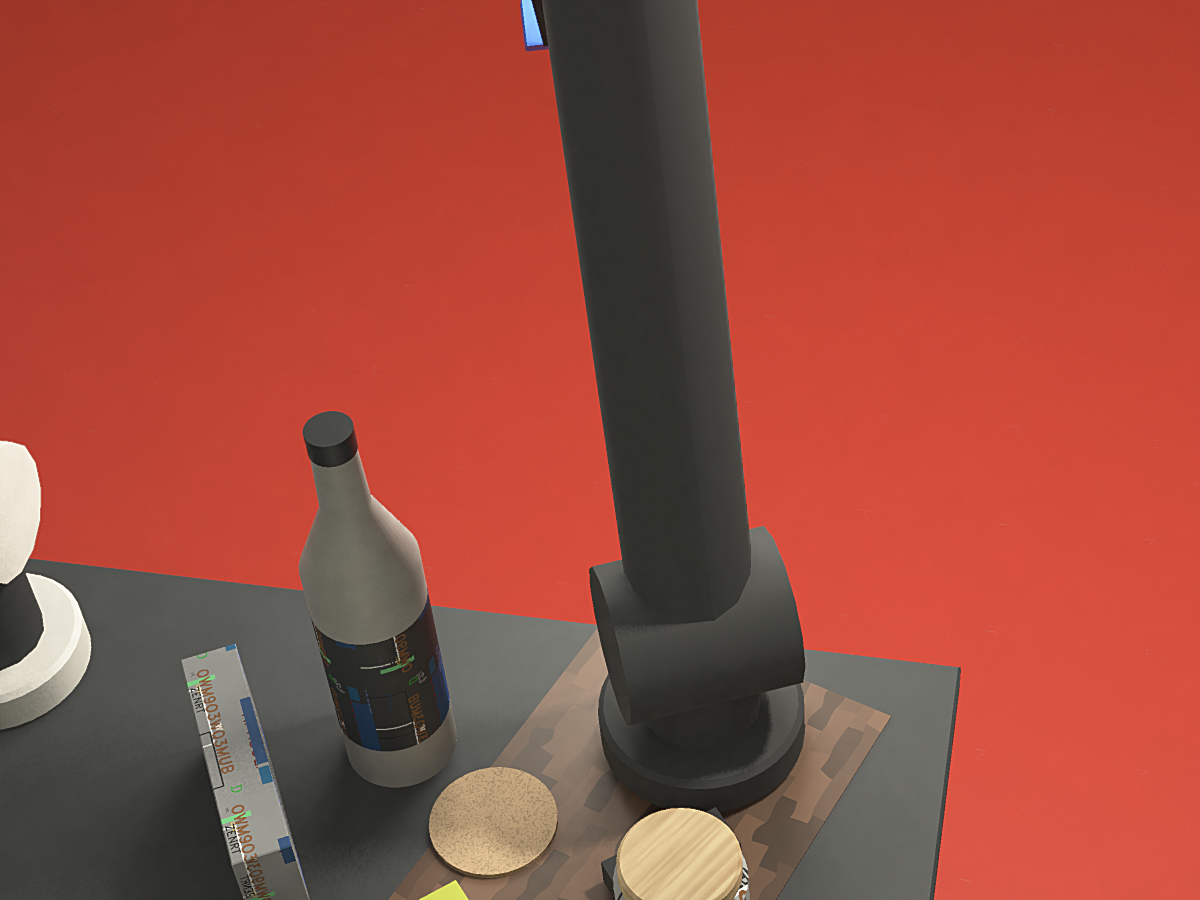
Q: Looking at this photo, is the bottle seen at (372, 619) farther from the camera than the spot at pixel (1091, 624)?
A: No.
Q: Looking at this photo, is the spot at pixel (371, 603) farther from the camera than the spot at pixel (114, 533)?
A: No.
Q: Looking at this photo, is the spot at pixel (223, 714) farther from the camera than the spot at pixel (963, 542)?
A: No.
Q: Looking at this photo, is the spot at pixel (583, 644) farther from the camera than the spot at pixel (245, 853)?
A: Yes.
